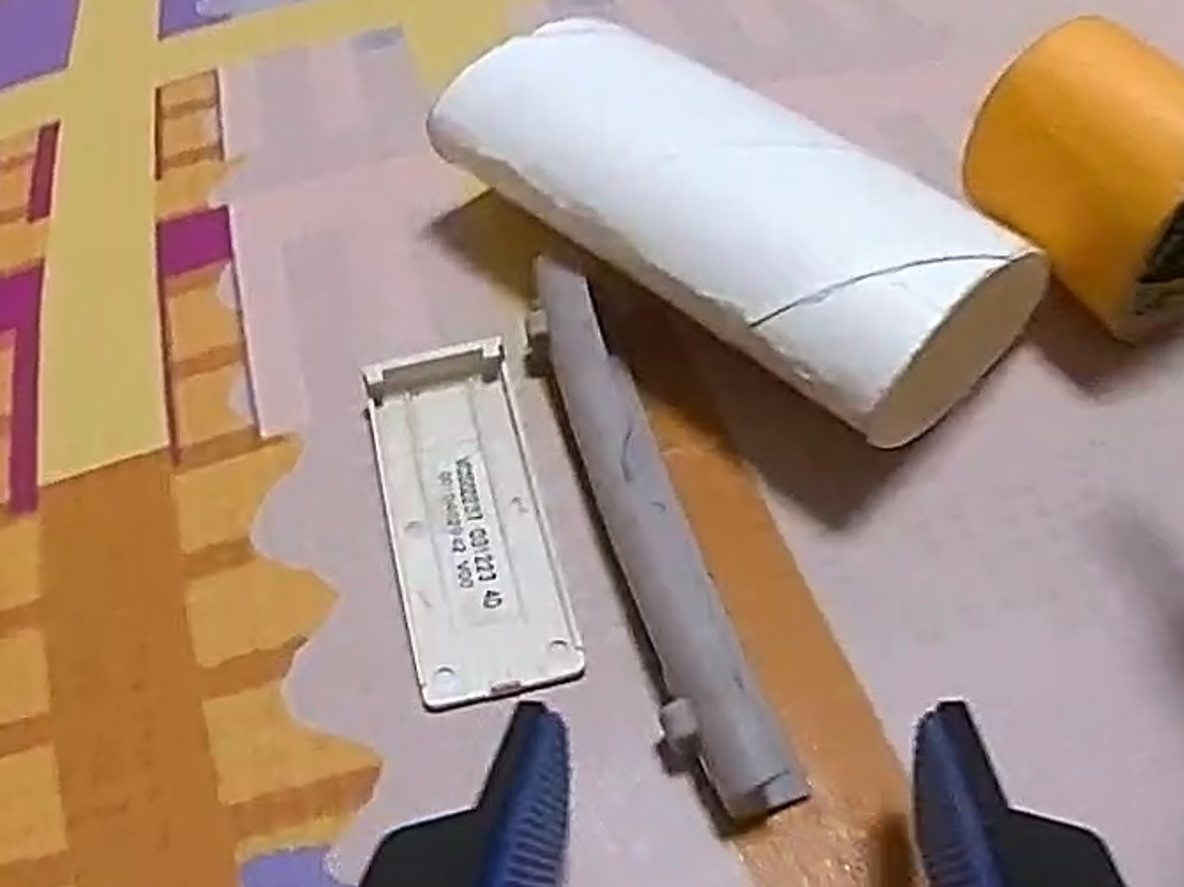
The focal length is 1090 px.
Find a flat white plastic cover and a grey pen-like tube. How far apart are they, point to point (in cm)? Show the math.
Flat white plastic cover: pixel (475, 531), depth: about 15.7 cm
Grey pen-like tube: pixel (659, 568), depth: about 14.7 cm
Difference across the image: about 2.8 cm
Depth difference = 15.7 - 14.7 = 1.0 cm
Distance = sqrt(difference across the image^2 + depth difference^2) = sqrt(2.8^2 + 1.0^2) = 3.0 cm
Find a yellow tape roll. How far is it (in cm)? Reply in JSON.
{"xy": [1116, 171], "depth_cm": 16.5}
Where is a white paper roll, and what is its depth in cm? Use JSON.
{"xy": [733, 251], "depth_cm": 15.6}
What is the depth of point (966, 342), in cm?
16.2
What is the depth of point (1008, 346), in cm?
18.9
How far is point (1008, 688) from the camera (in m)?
0.150
